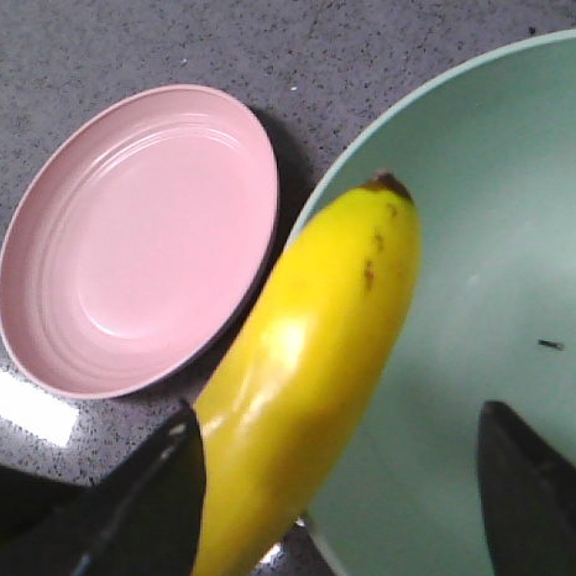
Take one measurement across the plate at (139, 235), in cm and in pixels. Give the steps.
Real size ~ 19.7 cm
Edges: (34, 379), (241, 103)
Size in pixels = sqrt((241 - 34)**2 + (379 - 103)**2) = 345 px
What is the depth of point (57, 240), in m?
0.406
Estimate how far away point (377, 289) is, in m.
0.154
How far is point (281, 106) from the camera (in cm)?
38.4
